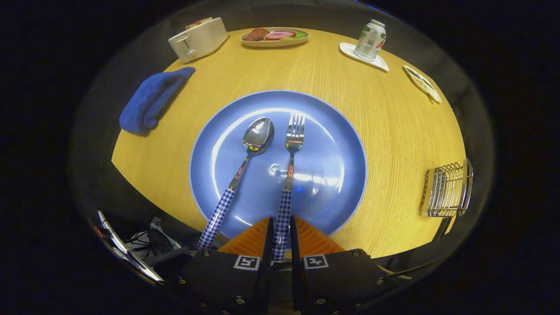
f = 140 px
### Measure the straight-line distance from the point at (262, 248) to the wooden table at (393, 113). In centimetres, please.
30.3

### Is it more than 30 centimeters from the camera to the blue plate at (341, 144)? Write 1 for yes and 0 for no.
0

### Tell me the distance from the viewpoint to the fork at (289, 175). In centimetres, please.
16.0

